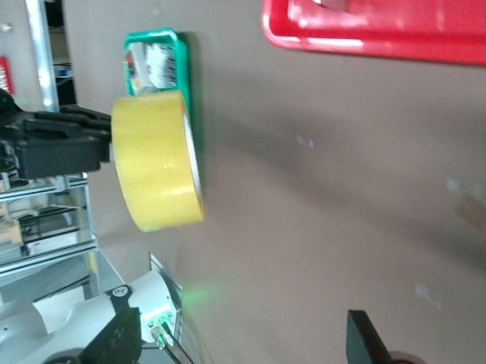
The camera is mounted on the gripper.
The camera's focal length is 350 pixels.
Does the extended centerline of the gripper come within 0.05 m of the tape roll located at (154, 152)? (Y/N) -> N.
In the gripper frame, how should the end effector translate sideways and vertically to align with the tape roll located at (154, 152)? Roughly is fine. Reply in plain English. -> Go 0.07 m to the left and 0.08 m up.
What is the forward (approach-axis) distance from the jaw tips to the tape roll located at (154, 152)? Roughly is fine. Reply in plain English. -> Roughly 0.09 m.
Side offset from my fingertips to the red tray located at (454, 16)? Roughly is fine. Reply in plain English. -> Estimate: 0.18 m to the right.
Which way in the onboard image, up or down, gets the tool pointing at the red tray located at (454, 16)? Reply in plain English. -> Nudge it up.
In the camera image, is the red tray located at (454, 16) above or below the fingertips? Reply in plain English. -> The red tray located at (454, 16) appears above the fingertips in the camera image.
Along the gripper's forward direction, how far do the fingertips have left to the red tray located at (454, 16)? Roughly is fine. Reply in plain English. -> Roughly 0.17 m ahead of the tips.
